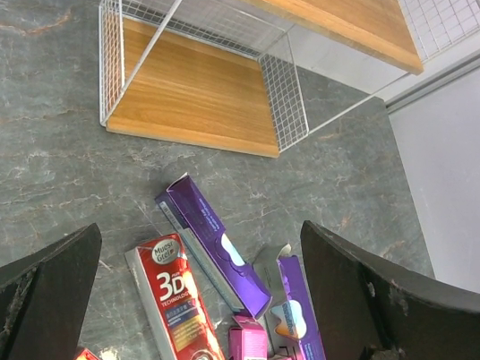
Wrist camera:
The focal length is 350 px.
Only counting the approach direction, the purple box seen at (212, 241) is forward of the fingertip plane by 13.9 centimeters.
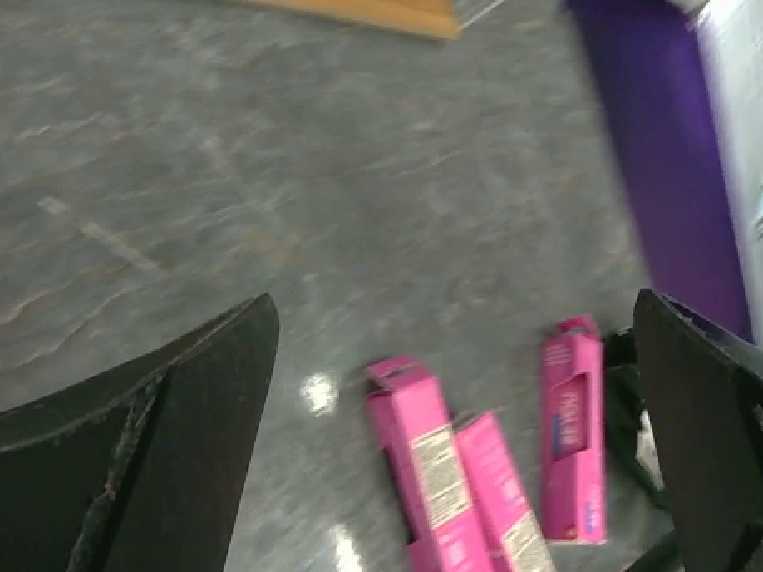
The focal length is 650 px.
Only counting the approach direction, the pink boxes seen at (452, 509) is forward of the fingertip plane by 4.1 centimeters.
